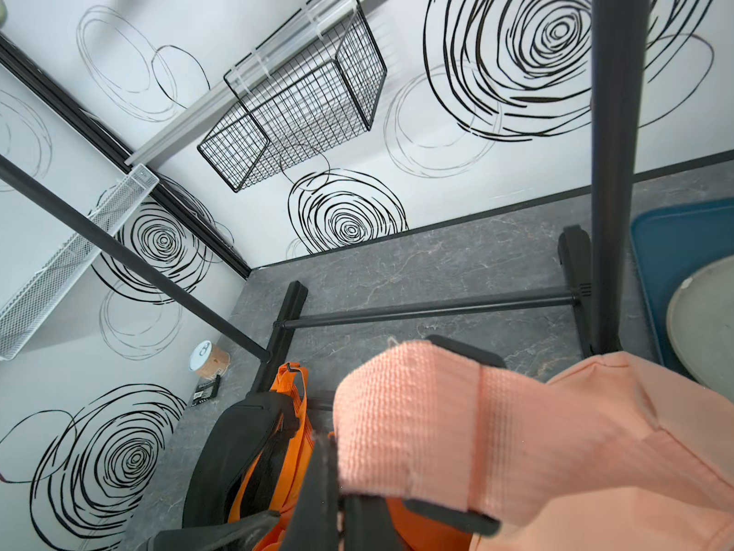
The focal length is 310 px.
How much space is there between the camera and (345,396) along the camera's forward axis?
0.087m

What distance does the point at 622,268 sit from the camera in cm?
27.7

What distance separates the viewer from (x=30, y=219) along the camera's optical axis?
57.2 centimetres

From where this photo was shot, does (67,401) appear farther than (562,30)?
Yes

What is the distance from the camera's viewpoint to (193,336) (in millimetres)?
840

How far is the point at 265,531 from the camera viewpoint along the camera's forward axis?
20.5 centimetres

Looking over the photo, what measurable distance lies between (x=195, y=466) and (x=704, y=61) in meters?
0.987

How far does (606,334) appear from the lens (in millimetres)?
345

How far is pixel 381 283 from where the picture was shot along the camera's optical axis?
66.1 cm

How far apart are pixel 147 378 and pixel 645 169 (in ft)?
3.621

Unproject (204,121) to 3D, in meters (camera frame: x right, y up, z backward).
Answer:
(-0.350, 0.307, -0.627)

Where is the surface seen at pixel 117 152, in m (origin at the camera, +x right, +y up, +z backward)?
(-0.622, 0.285, -0.709)

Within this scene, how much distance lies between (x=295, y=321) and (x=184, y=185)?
49.3 cm

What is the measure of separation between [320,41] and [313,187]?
1.009 feet

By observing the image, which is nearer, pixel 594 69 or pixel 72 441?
pixel 594 69

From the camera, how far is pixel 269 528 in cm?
20.5

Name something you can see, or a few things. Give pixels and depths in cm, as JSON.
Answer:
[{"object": "blue tray", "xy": [695, 229], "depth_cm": 44.1}]

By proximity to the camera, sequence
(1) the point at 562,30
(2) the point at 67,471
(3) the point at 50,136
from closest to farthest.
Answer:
(1) the point at 562,30 < (2) the point at 67,471 < (3) the point at 50,136
